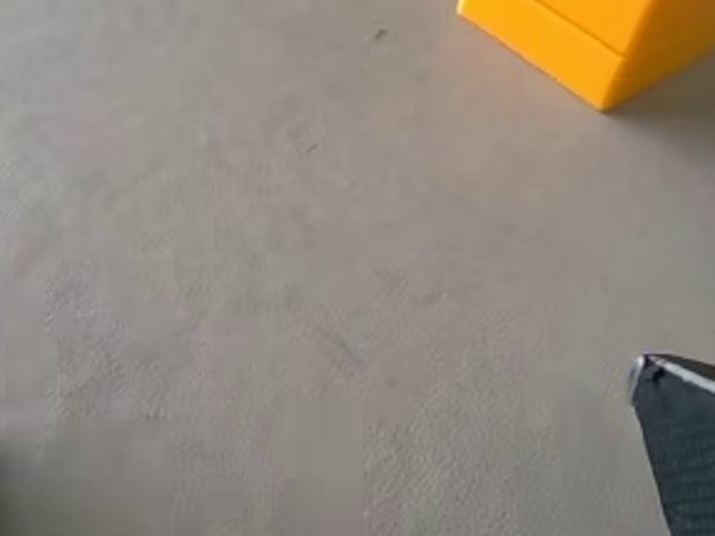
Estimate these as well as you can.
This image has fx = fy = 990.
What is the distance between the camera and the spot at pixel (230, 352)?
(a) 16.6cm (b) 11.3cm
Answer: b
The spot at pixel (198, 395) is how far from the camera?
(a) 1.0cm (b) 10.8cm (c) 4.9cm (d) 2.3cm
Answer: b
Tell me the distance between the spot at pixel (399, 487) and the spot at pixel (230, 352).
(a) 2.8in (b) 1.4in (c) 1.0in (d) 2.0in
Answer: c
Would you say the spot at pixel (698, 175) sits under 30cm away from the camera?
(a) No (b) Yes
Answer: b
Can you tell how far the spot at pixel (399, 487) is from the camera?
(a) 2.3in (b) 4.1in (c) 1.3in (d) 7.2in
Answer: b
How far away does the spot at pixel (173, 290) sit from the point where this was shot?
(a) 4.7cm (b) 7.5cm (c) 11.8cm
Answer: c
